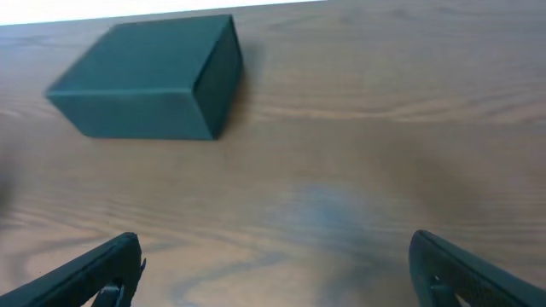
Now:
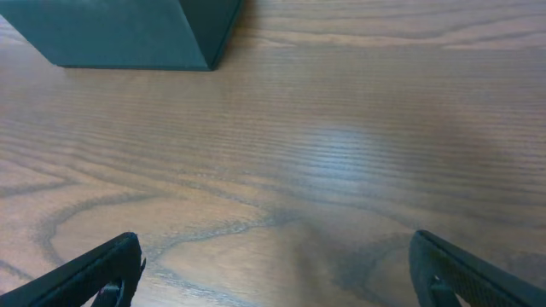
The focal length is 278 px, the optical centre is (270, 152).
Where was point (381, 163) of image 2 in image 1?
[348, 211]
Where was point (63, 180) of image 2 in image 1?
[98, 234]
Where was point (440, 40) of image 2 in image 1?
[389, 113]
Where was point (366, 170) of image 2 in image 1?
[337, 217]
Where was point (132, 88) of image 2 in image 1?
[151, 155]
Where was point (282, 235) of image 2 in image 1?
[277, 271]
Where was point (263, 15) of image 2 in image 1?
[253, 94]
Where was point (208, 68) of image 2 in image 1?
[213, 138]
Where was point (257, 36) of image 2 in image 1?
[249, 110]
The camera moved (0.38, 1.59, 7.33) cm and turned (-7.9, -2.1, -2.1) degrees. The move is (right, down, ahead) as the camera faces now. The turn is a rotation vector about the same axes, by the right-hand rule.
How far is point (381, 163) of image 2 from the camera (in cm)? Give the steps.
In image 1: (348, 211)
Lens distortion: small
Corrected for the turn = (348, 211) rotated by (7.9, 2.1, 2.1) degrees = (356, 175)
Disparity in x = 356 − 381 = -25 px
Pixels from centre = 356 − 270 = 86 px
Depth = (focal length × move right − pixels from centre × move ahead) ÷ disparity = (278 × 0.38 − 86 × 7.33) ÷ (-25) = (105.64 − 630.38) ÷ (-25) = -524.74 ÷ (-25) = 21.0 cm
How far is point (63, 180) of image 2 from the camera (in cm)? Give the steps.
In image 1: (98, 234)
Lens distortion: small
Corrected for the turn = (98, 234) rotated by (7.9, 2.1, 2.1) degrees = (114, 187)
Disparity in x = 114 − 63 = 51 px
Pixels from centre = 114 − 270 = -156 px
Depth = (focal length × move right − pixels from centre × move ahead) ÷ disparity = (278 × 0.38 − (-156) × 7.33) ÷ 51 = (105.64 − (-1143.48)) ÷ 51 = 1249.12 ÷ 51 = 24.5 cm
